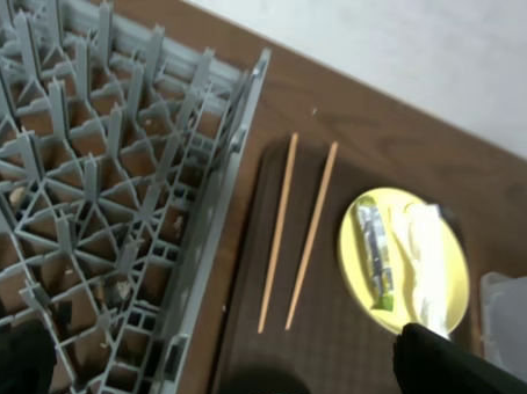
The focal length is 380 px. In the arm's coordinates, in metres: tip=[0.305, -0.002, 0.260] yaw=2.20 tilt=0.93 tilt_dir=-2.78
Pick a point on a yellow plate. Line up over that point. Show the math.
Yellow plate: pixel (391, 197)
Where the gripper would land: (120, 368)
Gap right in the image ≈ 0.314 m
Gap up in the image ≈ 0.207 m
Image right, in the arm's axes = (cos(yaw), sin(yaw)) = (cos(2.20), sin(2.20)) = (-0.589, 0.808)
Image up, in the arm's axes = (-sin(yaw), cos(yaw)) = (-0.808, -0.589)
Move = gap right * image right + gap up * image up = 0.314 * (-0.589, 0.808) + 0.207 * (-0.808, -0.589) = (-0.352, 0.132) m
Target = tip + move = (0.305, -0.002) + (-0.352, 0.132) = (-0.047, 0.130) m
Length of the move = sqrt((-0.352)^2 + 0.132^2) = 0.376 m
Lined up to begin with (within 0.02 m)? 0.376 >= 0.02, so no
